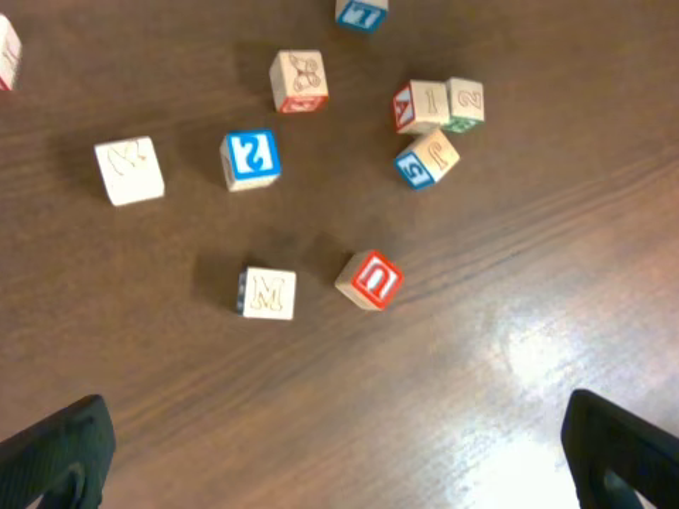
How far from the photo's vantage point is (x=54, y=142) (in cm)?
27.4

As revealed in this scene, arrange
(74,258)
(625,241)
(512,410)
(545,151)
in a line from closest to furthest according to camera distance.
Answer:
(74,258) → (512,410) → (545,151) → (625,241)

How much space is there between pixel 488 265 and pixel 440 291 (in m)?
0.053

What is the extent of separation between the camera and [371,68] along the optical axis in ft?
1.176

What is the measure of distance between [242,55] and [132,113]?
86 millimetres

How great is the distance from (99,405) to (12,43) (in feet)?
0.848

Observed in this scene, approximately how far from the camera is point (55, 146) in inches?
10.79

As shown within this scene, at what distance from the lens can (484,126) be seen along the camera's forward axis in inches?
15.50

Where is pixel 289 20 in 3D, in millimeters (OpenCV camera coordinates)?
(-37, -172, 337)

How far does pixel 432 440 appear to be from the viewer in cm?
34.8

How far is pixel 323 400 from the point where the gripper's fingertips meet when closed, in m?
0.235

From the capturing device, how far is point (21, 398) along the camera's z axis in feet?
0.840

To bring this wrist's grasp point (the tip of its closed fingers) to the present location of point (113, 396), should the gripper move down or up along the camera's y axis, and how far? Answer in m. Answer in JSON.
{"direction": "down", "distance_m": 0.051}

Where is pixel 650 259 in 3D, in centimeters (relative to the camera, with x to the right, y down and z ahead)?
(31.0, 0.5, 45.5)

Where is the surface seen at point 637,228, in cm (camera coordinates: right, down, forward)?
(29.5, -2.6, 45.2)

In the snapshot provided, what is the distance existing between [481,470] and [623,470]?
322 millimetres

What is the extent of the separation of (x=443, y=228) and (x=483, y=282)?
0.186ft

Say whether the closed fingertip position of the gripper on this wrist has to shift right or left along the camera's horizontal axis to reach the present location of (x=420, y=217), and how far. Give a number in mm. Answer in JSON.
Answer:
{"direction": "right", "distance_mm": 65}

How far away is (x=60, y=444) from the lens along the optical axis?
0.256 ft

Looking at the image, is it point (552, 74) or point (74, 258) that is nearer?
point (74, 258)

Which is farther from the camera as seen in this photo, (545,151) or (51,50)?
(545,151)

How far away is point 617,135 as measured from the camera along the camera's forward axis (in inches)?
17.87

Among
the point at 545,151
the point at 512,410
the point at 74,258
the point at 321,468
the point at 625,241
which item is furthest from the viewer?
the point at 625,241

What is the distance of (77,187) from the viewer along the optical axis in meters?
0.276

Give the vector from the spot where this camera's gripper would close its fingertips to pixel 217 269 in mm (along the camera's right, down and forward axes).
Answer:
(-79, -24, 207)

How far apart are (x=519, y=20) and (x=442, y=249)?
9.23 inches
